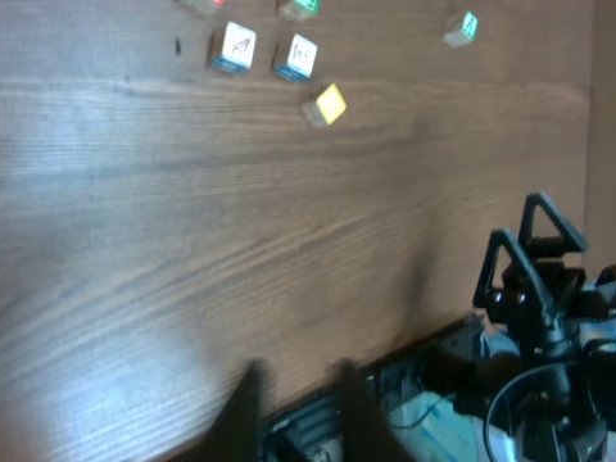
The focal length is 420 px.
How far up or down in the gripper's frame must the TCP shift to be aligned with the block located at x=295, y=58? 45 millimetres up
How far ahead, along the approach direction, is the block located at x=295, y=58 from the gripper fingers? 374 millimetres
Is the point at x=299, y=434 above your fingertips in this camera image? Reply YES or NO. NO
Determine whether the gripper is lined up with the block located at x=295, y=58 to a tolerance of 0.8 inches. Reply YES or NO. NO
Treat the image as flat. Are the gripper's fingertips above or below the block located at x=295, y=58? below
